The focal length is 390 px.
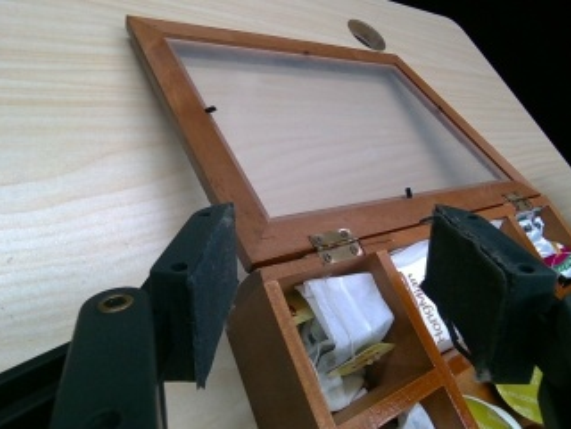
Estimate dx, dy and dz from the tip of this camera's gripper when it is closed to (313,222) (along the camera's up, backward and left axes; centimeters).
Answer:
(0.4, -6.7, 0.1)

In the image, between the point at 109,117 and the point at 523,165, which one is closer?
the point at 109,117

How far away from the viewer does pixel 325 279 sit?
170 millimetres

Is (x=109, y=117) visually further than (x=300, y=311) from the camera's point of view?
Yes

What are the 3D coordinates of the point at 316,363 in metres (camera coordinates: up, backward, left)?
(-0.061, -0.159, -0.013)

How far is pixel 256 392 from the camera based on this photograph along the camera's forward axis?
0.541 ft

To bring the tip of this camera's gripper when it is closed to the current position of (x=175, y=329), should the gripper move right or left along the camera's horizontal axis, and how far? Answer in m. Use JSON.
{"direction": "left", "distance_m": 0.034}

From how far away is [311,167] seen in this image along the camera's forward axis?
270 millimetres

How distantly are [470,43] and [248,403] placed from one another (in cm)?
58.6

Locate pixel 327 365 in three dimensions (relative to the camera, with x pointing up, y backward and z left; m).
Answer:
(-0.061, -0.157, -0.017)

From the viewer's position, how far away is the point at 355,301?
0.171 m

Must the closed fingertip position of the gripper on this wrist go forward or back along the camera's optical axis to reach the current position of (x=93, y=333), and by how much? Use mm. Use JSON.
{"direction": "back", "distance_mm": 53}

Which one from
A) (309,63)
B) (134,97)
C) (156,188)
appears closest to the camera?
(156,188)

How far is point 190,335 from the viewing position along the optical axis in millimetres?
71

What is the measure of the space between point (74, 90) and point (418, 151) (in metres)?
0.265

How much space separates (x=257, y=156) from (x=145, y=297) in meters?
0.191

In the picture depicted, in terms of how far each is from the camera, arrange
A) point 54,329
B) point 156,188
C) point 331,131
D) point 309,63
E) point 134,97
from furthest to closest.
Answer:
point 309,63, point 331,131, point 134,97, point 156,188, point 54,329

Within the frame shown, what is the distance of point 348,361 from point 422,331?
0.120 feet

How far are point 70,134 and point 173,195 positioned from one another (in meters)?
0.060

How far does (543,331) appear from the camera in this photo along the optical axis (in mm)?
68

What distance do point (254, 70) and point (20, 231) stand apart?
7.68 inches

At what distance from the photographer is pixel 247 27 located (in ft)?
1.059

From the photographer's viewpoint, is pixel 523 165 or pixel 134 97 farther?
pixel 523 165

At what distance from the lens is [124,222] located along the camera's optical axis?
0.191 m

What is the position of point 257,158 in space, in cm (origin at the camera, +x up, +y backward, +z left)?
(3.6, -25.1, 1.7)

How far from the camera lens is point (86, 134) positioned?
206 millimetres

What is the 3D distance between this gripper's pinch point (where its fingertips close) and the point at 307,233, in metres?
0.061
